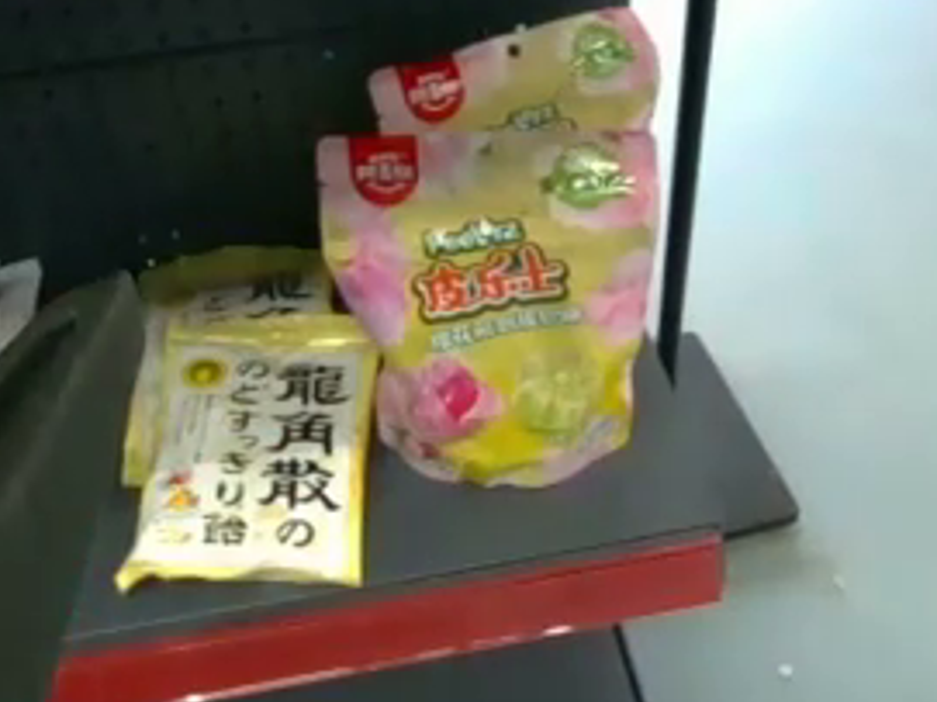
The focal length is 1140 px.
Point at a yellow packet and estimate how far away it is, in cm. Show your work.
Location: (254, 496)
Edge pixels: (160, 447), (363, 463)
Span in the image = sqrt((363 - 160)**2 + (463 - 447)**2) = 204 px
Physical span ~ 11.7 cm
Distance = focal length * physical span / span in the image = 1140 * 11.7 / 204 = 65.4 cm
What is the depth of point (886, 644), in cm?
113.9
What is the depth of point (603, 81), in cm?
64.4
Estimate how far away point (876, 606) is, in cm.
117.0
